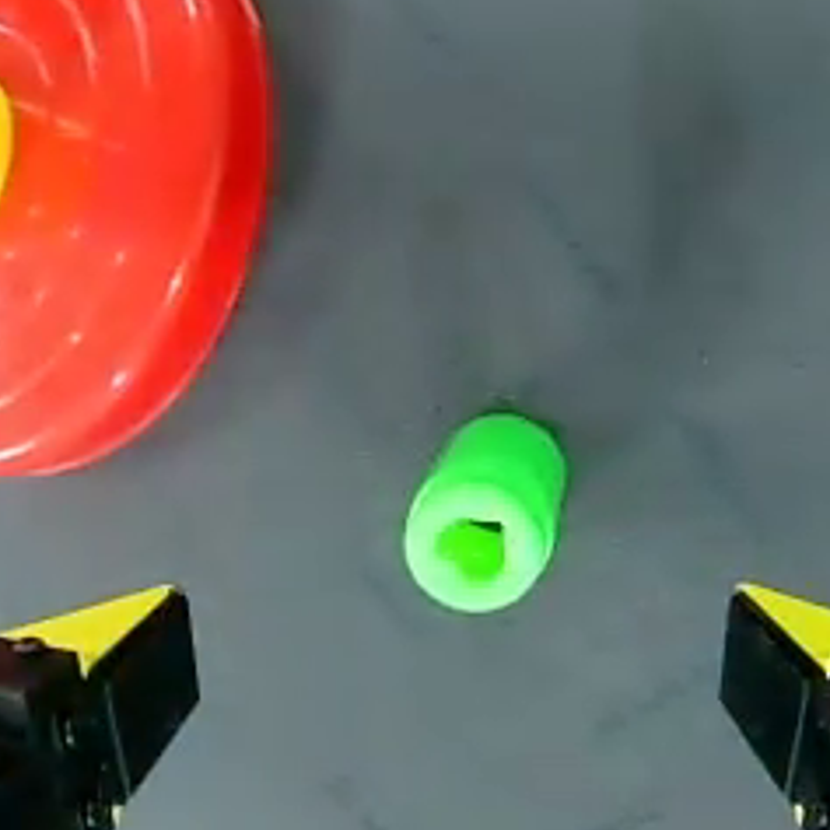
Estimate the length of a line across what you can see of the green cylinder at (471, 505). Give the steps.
Actual size ≈ 2.4 cm
Edges: (423, 481), (555, 547)
Size in the image = √((555 − 423)² + (547 − 481)²) = 148 px
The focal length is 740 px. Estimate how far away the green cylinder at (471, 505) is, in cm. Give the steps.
Distance = focal length × actual size / size in the image = 740 × 2.4 / 148 = 12.0 cm
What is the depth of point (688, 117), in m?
0.16
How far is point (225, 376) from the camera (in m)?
0.17
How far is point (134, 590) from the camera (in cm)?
17.9
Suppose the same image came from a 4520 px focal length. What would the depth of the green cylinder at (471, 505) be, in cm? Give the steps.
Distance = focal length × actual size / size in the image = 4520 × 2.4 / 148 = 73.3 cm
